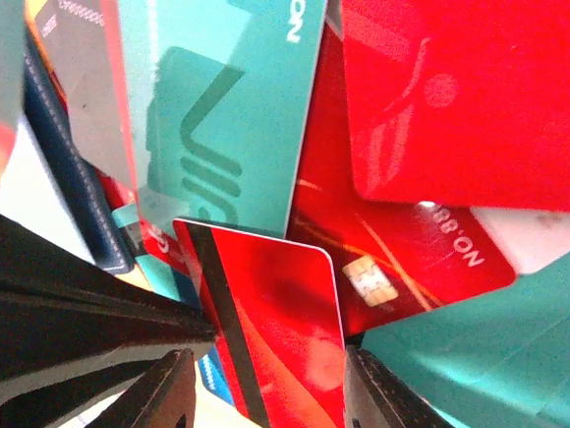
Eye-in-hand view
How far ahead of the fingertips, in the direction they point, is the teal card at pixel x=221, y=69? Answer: 17 mm
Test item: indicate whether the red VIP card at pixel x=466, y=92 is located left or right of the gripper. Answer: Right
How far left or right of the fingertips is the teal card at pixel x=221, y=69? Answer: Left 10 mm
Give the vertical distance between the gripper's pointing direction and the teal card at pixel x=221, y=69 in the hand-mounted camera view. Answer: Up 68 mm
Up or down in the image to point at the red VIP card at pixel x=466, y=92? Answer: Up
